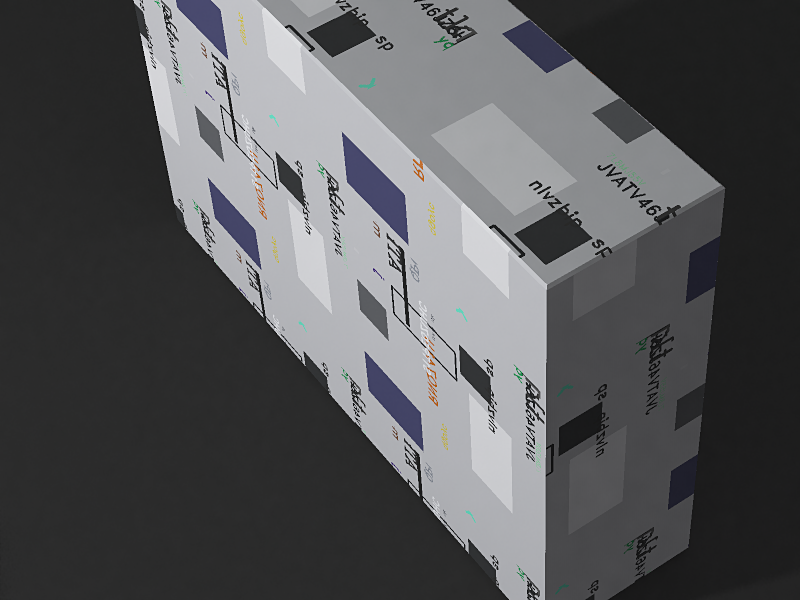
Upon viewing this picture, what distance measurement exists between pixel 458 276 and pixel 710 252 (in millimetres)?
64

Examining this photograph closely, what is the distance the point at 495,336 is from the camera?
508mm

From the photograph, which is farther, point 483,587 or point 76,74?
point 76,74

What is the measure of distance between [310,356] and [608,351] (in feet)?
0.555

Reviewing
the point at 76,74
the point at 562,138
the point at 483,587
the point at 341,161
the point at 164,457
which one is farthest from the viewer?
the point at 76,74

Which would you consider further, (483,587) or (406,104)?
(483,587)

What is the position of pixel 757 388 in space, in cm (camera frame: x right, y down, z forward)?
(11.6, 2.9, 64.6)

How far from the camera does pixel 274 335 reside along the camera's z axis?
67.1cm

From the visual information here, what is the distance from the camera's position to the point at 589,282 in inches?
18.79

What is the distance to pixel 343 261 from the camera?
0.580m

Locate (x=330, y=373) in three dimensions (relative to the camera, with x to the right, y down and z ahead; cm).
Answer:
(-2.2, 2.4, 64.1)

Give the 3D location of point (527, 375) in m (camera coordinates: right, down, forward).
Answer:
(0.032, 0.019, 0.503)

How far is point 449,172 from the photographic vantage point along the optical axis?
1.622 feet

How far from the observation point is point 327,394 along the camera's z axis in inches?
25.73

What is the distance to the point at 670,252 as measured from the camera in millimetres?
491

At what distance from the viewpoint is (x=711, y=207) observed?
0.489 m

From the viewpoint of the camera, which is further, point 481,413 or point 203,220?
point 203,220

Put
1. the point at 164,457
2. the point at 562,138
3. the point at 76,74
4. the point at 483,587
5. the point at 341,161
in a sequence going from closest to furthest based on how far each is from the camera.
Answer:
the point at 562,138 < the point at 341,161 < the point at 483,587 < the point at 164,457 < the point at 76,74

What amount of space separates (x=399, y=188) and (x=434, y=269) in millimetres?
24

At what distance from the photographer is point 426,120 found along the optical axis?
50.7 cm

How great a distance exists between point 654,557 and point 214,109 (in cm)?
19.2

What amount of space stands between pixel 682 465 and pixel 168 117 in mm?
212

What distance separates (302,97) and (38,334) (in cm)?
17.7
